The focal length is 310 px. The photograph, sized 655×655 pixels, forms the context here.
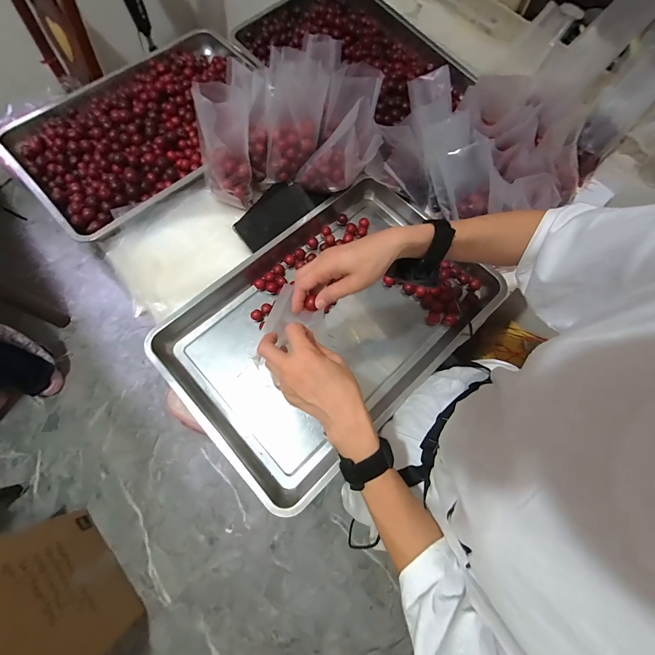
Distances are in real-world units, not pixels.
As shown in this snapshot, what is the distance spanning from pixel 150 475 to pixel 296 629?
81.5cm

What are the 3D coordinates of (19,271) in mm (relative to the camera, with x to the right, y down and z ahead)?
(-1354, -244, 1382)

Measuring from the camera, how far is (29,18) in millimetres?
1161

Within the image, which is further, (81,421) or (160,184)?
(81,421)

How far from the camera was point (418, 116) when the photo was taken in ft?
1.954

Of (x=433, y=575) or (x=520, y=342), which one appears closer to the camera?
(x=433, y=575)

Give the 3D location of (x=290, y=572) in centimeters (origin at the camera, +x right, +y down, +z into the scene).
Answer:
(-14.5, 96.0, 123.2)

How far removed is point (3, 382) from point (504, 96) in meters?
1.870

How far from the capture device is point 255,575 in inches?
47.97

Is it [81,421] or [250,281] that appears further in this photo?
[81,421]

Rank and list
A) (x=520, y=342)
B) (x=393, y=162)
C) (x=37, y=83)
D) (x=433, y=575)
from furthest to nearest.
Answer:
1. (x=37, y=83)
2. (x=520, y=342)
3. (x=393, y=162)
4. (x=433, y=575)

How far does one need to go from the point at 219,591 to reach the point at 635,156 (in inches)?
73.57

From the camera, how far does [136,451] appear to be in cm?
134.2

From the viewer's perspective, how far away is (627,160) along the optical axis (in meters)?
0.770

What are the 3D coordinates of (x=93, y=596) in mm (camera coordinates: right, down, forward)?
(-775, 890, 1040)

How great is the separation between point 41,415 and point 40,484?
284 mm

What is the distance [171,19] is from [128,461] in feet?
7.314

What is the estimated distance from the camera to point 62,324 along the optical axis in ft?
4.774

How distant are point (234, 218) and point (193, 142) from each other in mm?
220

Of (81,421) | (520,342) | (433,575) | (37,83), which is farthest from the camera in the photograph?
(37,83)

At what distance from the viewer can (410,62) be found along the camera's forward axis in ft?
2.695

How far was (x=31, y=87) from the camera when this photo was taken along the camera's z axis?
1.536 m

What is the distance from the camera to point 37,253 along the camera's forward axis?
158.1cm
